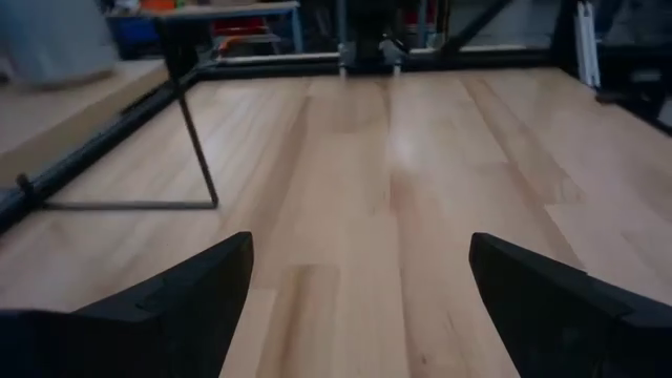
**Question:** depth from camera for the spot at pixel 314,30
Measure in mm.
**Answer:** 3496 mm

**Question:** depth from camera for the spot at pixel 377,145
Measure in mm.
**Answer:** 438 mm

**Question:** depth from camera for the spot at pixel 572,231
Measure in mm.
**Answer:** 292 mm

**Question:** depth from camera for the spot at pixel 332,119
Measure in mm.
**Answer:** 513 mm

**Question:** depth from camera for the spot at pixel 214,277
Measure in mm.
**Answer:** 79 mm

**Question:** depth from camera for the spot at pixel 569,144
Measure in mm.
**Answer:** 412 mm

